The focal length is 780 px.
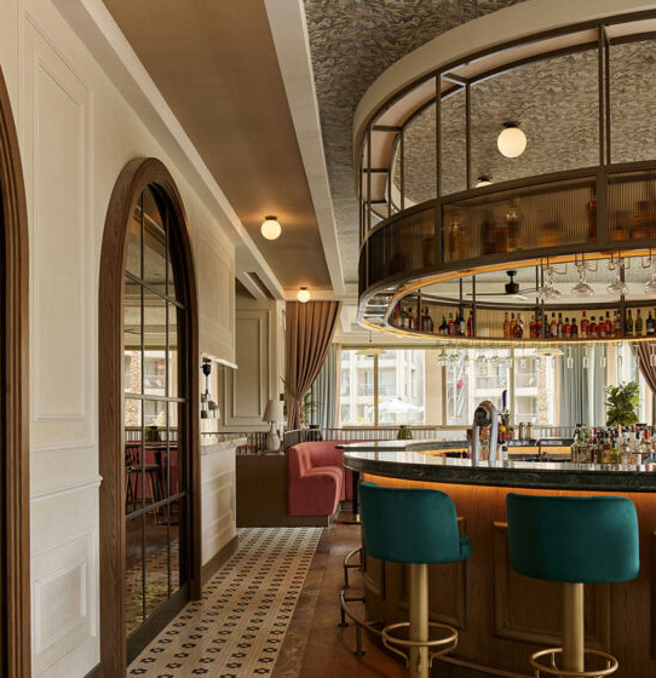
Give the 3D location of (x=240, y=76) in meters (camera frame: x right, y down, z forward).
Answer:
(-0.47, -1.40, 4.26)

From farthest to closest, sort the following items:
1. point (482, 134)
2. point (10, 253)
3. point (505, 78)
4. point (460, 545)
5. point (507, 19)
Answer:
point (482, 134)
point (505, 78)
point (507, 19)
point (460, 545)
point (10, 253)

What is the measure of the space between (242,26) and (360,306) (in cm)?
223

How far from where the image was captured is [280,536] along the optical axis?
828 centimetres

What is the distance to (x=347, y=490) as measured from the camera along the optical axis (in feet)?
34.4

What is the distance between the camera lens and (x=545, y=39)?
3923 mm

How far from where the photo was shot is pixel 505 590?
12.0 feet

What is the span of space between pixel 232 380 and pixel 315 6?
24.8 ft

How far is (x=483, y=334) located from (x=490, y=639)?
4.44m

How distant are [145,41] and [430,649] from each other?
326 cm

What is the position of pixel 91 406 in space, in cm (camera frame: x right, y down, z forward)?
(-112, 32, 367)

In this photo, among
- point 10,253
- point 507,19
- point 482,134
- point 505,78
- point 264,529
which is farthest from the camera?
point 264,529

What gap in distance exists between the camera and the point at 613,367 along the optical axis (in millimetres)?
13720

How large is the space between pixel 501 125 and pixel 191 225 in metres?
2.34

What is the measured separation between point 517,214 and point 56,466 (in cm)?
243

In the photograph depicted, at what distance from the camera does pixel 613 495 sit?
3.24m

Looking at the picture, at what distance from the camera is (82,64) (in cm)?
363

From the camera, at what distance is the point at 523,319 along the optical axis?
317 inches

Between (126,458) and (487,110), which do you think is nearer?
(126,458)

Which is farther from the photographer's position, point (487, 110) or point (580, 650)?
point (487, 110)

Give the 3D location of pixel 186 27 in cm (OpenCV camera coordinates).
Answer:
(-66, -145, 372)

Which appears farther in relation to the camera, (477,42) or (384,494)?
(477,42)

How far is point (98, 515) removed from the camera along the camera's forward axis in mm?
3712
